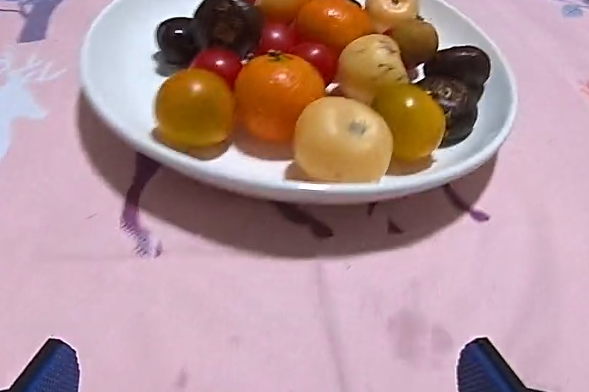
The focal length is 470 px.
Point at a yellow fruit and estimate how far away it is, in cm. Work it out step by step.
Location: (343, 140)
Opposite edges: (294, 137), (392, 142)
Span in pixels = √((392 - 294)² + (142 - 137)²) = 98 px
Physical span ≈ 4.3 cm
Depth = focal length × physical span / span in pixels = 470 × 4.3 / 98 = 20.6 cm
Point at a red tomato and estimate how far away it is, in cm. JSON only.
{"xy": [216, 58], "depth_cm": 23.3}
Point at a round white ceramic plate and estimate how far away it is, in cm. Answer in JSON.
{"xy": [119, 76], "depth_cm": 24.8}
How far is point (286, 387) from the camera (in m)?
0.16
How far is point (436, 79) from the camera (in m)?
0.24
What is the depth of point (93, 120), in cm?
25.0
